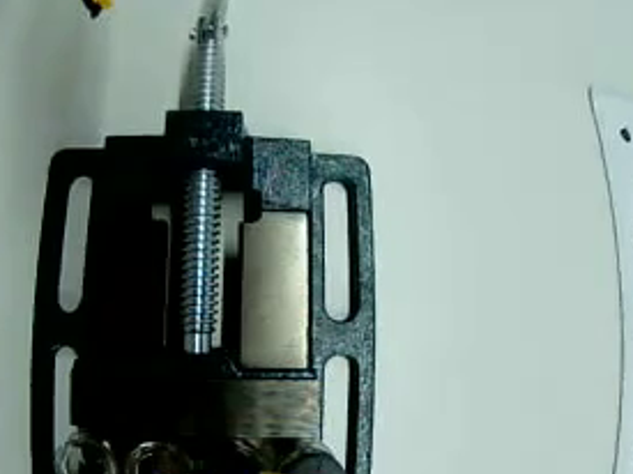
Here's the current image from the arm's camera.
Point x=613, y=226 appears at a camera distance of 24 centimetres.
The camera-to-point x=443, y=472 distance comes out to 19 centimetres.
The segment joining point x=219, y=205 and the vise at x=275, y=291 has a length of 4 centimetres.
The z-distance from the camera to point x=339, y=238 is 20 centimetres.
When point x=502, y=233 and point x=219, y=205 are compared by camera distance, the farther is point x=502, y=233.
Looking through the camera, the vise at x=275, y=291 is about 17 centimetres away.
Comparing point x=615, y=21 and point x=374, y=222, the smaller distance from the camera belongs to point x=374, y=222.
